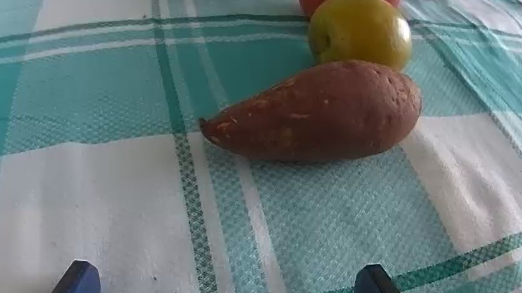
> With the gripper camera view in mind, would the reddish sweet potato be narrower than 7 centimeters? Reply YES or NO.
YES
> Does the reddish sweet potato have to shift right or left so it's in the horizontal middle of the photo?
left
